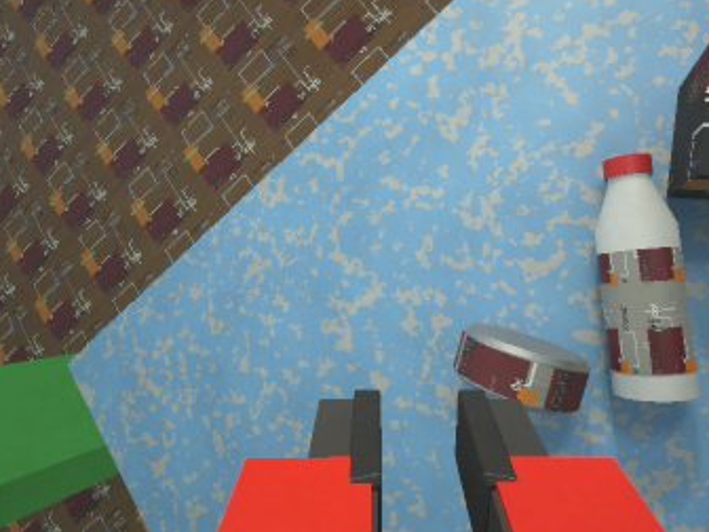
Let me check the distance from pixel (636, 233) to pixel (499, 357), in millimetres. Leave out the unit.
117
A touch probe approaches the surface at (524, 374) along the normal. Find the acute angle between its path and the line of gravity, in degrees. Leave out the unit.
6
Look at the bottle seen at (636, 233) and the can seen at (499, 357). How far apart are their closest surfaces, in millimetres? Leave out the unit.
15
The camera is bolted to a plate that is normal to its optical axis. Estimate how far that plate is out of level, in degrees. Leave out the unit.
23
